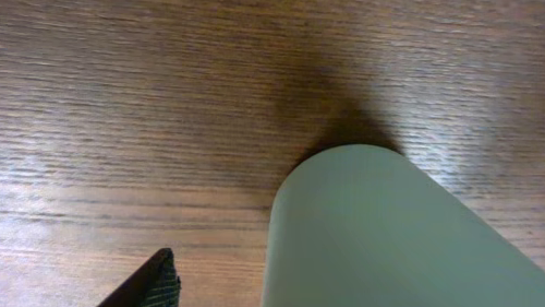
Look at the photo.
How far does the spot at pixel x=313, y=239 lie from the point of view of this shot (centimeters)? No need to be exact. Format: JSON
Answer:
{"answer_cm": 9}
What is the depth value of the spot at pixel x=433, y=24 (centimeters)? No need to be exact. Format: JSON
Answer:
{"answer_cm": 11}
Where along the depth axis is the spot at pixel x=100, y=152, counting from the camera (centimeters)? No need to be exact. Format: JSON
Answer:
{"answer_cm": 12}
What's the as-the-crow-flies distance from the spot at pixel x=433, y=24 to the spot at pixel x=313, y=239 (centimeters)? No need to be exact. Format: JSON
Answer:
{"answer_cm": 7}
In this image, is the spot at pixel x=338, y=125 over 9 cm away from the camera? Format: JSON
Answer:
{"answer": true}
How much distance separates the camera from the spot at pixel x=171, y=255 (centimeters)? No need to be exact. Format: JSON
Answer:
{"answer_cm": 9}
